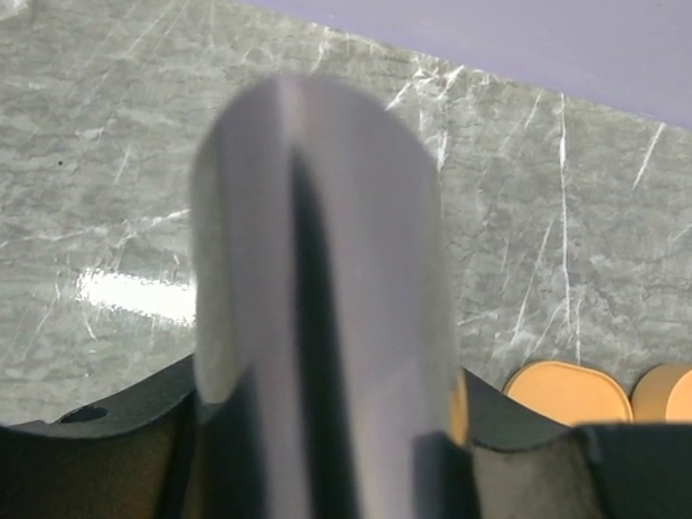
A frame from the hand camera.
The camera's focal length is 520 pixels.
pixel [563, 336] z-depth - 38.2 centimeters
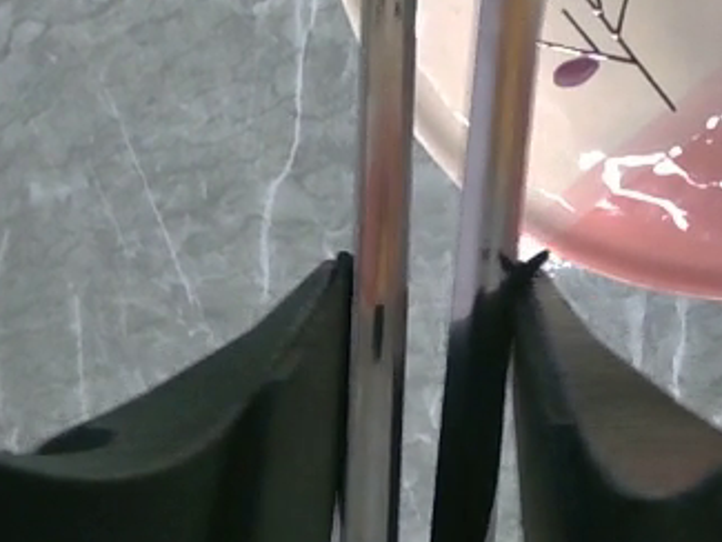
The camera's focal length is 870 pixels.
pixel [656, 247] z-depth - 22.7 centimeters
